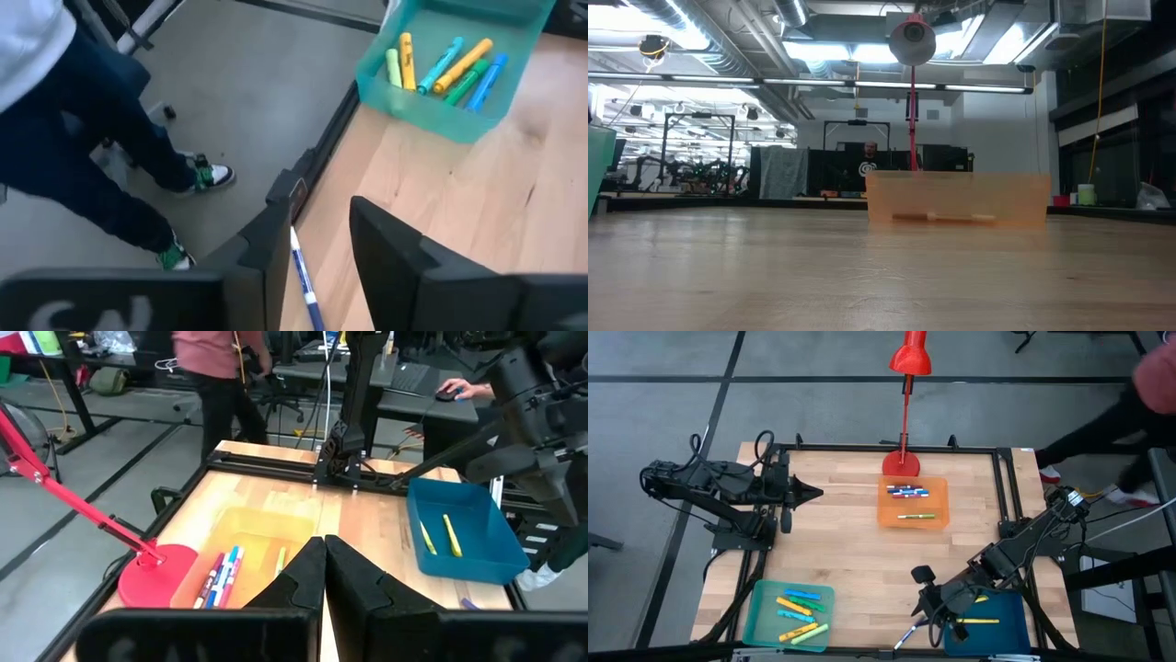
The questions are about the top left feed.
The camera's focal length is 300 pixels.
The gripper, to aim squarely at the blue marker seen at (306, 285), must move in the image down.
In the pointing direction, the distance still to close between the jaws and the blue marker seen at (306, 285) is 17.0 cm.
